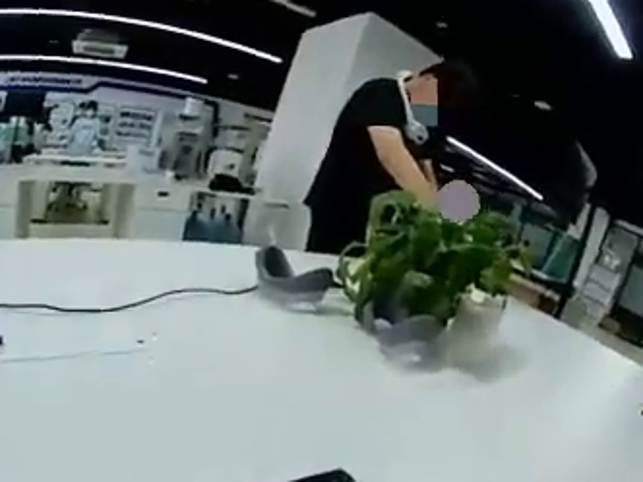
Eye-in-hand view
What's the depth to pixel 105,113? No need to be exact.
517cm
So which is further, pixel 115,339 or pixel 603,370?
Pixel 603,370
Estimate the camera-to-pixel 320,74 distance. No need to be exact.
343cm
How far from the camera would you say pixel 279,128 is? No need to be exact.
381cm
